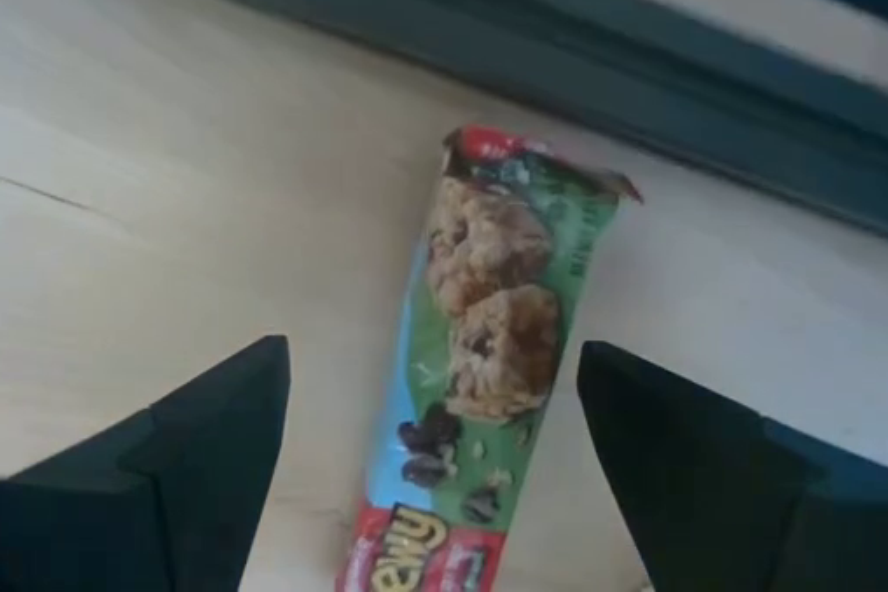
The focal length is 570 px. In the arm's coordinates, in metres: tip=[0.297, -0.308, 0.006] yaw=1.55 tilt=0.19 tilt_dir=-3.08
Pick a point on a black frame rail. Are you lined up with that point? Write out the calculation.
Black frame rail: pixel (616, 68)
Spot straight below the gripper: (437, 368)
Gap right in the picture ≈ 0.032 m
Gap up in the picture ≈ 0.057 m
Picture right, in the arm's axes = (cos(yaw), sin(yaw)) = (cos(1.55), sin(1.55)) = (0.021, 1.000)
Picture up, in the arm's axes = (-sin(yaw), cos(yaw)) = (-1.000, 0.021)
Move = gap right × picture right + gap up × picture up = 0.032 × (0.021, 1.000) + 0.057 × (-1.000, 0.021) = (-0.056, 0.033) m
Goal = tip + move = (0.297, -0.308) + (-0.056, 0.033) = (0.241, -0.275) m
Distance to move = √((-0.056)² + 0.033²) = 0.065 m
Lined up (within 0.02 m)? 0.065 ≥ 0.02, so no
